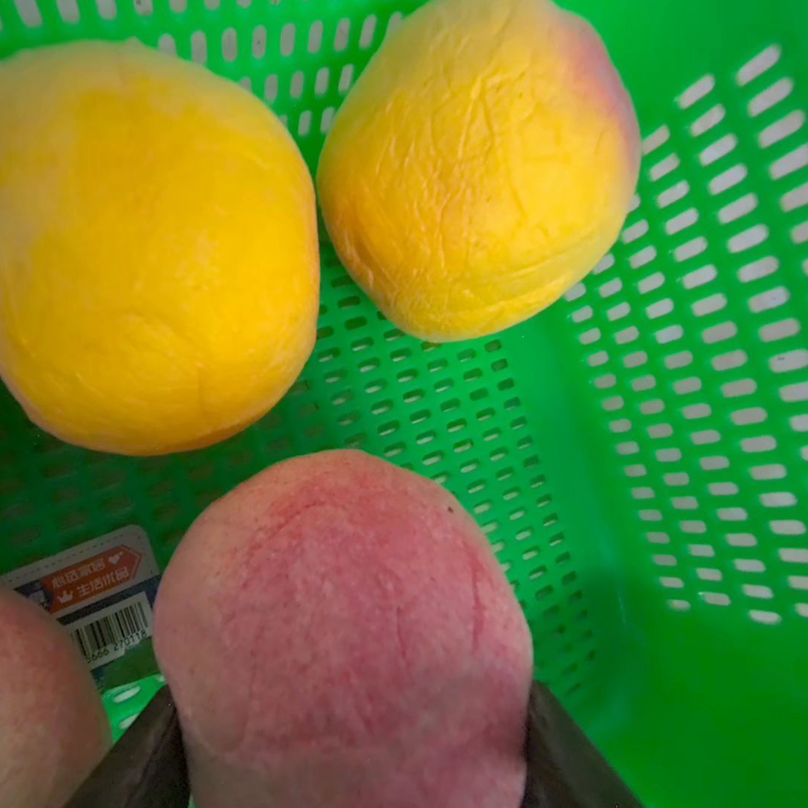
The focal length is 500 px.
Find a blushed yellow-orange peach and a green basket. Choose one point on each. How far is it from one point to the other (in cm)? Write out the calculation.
Blushed yellow-orange peach: at (481, 151), depth ≈ 10.0 cm
Green basket: at (745, 456), depth ≈ 13.8 cm
Difference across the image ≈ 10.2 cm
Depth difference = 13.8 - 10.0 = 3.8 cm
Straight-line distance = √(difference across the image² + depth difference²) = √(10.2² + 3.8²) = 10.9 cm
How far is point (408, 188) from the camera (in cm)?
10.9
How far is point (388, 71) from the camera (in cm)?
11.0
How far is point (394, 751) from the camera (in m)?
0.07
